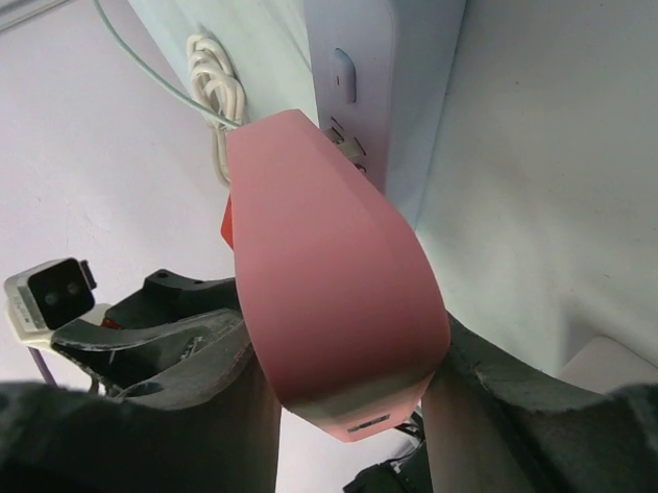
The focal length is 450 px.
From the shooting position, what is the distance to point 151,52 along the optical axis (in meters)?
0.688

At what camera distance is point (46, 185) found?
0.671 metres

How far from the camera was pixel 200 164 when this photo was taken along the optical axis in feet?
2.424

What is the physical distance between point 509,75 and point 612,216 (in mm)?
48

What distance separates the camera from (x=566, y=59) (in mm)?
102

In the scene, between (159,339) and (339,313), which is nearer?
(339,313)

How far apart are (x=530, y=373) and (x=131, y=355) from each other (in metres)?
0.253

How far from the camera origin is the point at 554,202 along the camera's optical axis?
0.136 metres

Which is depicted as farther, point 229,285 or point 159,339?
point 229,285

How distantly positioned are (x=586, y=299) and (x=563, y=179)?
0.162 feet

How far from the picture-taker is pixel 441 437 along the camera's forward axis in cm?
10.4

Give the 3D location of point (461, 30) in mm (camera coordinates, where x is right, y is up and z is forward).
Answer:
(38, 62, 126)

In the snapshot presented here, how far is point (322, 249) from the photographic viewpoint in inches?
3.59

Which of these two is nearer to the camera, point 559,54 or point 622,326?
point 559,54

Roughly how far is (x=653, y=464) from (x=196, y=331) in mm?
254

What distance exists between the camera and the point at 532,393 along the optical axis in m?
0.063

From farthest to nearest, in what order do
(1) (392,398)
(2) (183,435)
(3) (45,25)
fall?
(3) (45,25) → (1) (392,398) → (2) (183,435)

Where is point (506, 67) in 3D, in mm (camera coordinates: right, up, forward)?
(49, 49, 120)

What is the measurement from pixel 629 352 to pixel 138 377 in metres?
0.260

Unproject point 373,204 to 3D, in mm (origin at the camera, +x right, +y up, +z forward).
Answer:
(10, 10, 103)

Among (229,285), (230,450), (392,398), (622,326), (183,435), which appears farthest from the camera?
(229,285)

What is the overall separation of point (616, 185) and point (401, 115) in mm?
64

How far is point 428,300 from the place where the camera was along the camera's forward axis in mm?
89
